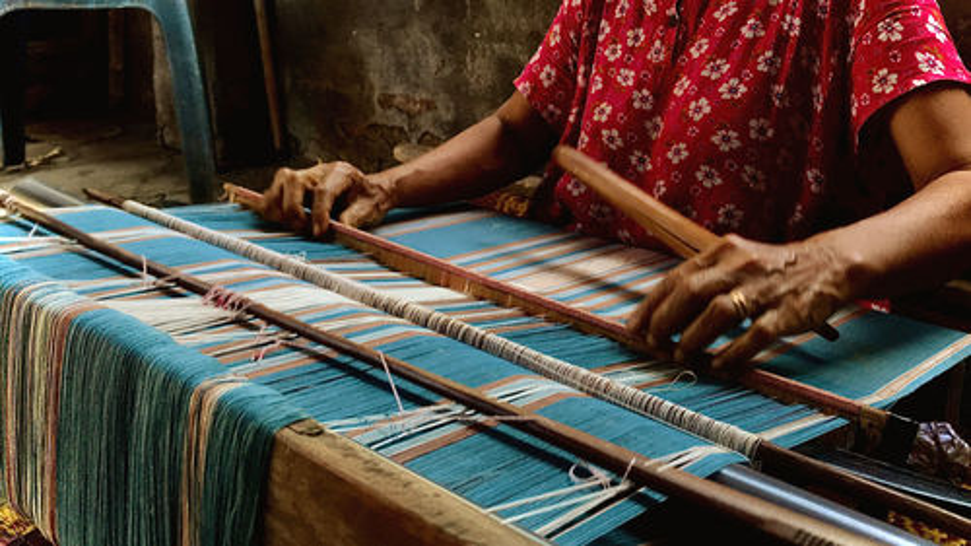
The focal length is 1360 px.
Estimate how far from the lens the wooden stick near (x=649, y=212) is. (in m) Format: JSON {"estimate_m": 1.118}
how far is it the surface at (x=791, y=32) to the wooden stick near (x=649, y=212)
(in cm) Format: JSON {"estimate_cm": 29.7}
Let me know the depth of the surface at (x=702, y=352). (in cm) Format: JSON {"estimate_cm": 98.7}
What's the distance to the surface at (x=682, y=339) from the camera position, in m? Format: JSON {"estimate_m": 0.985}
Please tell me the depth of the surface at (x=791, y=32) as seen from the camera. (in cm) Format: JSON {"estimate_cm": 129.6}
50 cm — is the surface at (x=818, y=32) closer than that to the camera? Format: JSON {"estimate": false}
